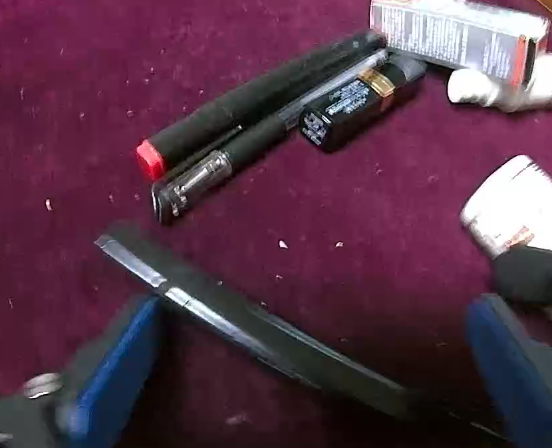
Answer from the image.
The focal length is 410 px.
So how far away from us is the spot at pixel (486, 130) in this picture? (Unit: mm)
186 mm.

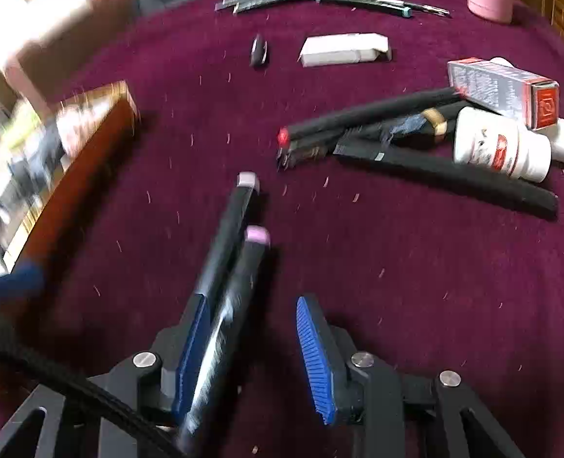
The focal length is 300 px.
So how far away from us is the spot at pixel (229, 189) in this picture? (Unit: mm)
206 mm.

